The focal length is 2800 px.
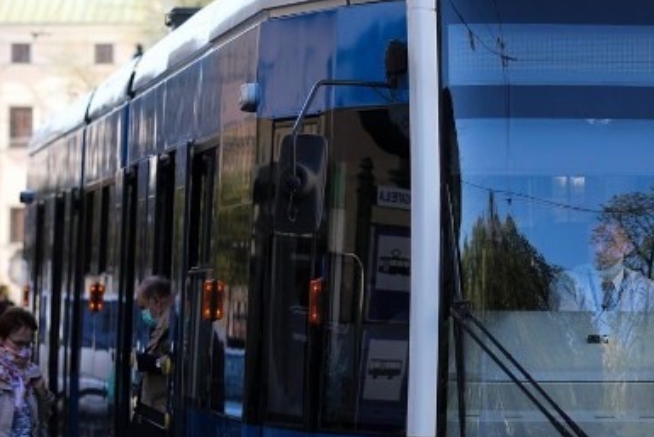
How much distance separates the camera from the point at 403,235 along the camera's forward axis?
9987mm

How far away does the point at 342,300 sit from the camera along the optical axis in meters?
10.2

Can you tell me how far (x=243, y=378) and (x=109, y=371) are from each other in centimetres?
500

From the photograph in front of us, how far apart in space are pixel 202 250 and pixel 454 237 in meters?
2.78

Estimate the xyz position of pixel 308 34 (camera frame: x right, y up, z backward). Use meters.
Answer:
(-0.07, 0.70, -10.74)

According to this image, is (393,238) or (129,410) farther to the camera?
(129,410)

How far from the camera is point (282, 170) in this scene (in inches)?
389

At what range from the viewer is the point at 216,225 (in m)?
12.1

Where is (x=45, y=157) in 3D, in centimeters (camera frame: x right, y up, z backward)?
(-229, 50, -2264)

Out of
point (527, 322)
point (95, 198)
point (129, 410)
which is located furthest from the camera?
point (95, 198)

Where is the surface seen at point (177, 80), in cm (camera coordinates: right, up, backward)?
(-74, 69, -1393)

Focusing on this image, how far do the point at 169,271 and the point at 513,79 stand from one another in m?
4.00

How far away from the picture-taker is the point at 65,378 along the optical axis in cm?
1904

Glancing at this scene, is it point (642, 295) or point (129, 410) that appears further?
point (129, 410)

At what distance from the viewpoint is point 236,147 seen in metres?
11.6

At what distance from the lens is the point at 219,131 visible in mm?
12146

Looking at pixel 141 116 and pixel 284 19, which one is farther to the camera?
pixel 141 116

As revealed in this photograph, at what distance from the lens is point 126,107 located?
1627 cm

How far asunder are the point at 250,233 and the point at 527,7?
1.65 metres

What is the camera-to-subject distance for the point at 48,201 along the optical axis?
2183 centimetres

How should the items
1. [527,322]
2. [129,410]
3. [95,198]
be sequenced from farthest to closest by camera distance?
1. [95,198]
2. [129,410]
3. [527,322]

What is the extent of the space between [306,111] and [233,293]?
4.12 feet

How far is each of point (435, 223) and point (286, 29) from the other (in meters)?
1.39
